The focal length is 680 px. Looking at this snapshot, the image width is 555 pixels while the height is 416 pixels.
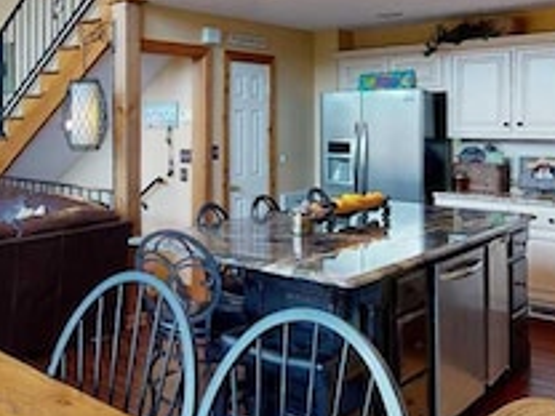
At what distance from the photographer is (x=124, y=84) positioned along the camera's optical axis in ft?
14.7

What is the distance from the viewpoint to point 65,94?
5111mm

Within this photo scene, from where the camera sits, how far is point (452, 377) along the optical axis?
3.48 metres

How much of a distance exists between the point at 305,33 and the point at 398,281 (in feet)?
12.9

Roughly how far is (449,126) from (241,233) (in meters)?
3.05

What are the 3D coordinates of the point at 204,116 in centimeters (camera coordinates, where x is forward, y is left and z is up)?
(538, 61, 73)

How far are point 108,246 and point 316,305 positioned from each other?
1.87m

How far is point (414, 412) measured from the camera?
3230 mm

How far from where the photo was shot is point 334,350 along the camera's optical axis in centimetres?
279

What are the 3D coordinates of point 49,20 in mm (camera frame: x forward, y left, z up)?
(6037, 2168, 1796)

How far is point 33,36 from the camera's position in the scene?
20.3 feet

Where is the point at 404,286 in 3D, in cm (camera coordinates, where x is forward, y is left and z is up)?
(307, -45, -30)

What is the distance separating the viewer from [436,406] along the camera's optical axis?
11.0 feet

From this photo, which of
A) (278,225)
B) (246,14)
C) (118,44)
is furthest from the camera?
(246,14)

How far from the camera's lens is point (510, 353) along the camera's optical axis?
421cm

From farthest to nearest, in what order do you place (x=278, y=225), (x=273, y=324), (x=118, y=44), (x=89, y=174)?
(x=89, y=174) → (x=118, y=44) → (x=278, y=225) → (x=273, y=324)

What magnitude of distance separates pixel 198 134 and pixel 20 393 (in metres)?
3.96

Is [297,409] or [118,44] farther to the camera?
[118,44]

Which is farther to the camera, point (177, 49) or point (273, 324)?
point (177, 49)

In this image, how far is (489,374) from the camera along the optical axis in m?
3.89

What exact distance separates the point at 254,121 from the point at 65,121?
1.65 m

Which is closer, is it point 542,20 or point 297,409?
point 297,409

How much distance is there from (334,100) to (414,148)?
78cm
